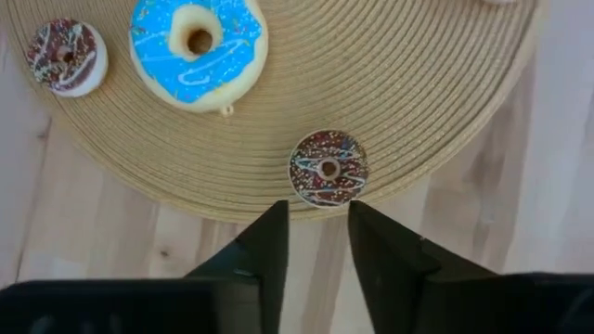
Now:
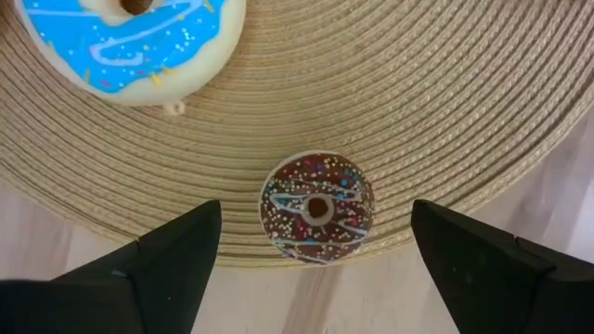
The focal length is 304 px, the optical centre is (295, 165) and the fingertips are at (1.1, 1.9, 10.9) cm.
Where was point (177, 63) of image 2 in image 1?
[230, 79]
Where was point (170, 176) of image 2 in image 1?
[225, 160]
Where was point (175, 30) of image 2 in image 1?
[228, 59]
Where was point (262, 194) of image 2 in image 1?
[290, 161]
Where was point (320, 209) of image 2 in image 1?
[330, 170]
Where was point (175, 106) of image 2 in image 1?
[228, 109]
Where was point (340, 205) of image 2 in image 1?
[343, 163]
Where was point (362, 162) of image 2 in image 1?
[357, 136]
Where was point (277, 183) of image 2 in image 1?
[300, 151]
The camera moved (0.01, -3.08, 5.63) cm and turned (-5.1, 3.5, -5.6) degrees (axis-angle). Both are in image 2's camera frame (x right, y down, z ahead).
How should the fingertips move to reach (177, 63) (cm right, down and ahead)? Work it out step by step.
Match in image 1: (230, 79)
Lens distortion: small
With the camera's turn undone = (230, 79) rotated by (5.1, -3.5, 5.6) degrees = (218, 40)
Disparity in x = 218 − 177 = 41 px
Pixels from centre = 218 − 295 = -77 px
Depth = (focal length × move right − pixels from centre × move ahead) / disparity = (304 × 0.01 − (-77) × 5.63) / 41 = (3.04 − (-433.51)) / 41 = 436.55 / 41 = 10.6 cm
Right of the camera = (x − centre x) × depth / focal length = (177 − 295) × 10.6 / 304 = -4.1 cm
Down from the camera = (y − centre y) × depth / focal length = (63 − 165) × 10.6 / 304 = -3.6 cm
Offset = (right, down, depth) − fingertips = (-4.1, -3.6, 10.6) − (1.1, 1.9, 10.9) = (-5.2, -5.5, -0.3) cm
Would the fingertips close on that exact spot? no
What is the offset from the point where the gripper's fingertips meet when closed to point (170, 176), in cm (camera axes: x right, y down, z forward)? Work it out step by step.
Match in image 1: (225, 160)
Lens distortion: small
With the camera's turn undone = (225, 160) rotated by (5.1, -3.5, 5.6) degrees = (207, 125)
Disparity in y = 125 − 176 = -51 px
Pixels from centre = 125 − 165 = -40 px
Depth = (focal length × move down − pixels from centre × move ahead) / disparity = (304 × (-3.08) − (-40) × 5.63) / (-51) = (-936.32 − (-225.2)) / (-51) = -711.12 / (-51) = 13.9 cm
Right of the camera = (x − centre x) × depth / focal length = (170 − 295) × 13.9 / 304 = -5.7 cm
Down from the camera = (y − centre y) × depth / focal length = (176 − 165) × 13.9 / 304 = 0.5 cm
Offset = (right, down, depth) − fingertips = (-5.7, 0.5, 13.9) − (1.1, 1.9, 10.9) = (-6.8, -1.4, 3.0) cm
Would the fingertips close on that exact spot? no
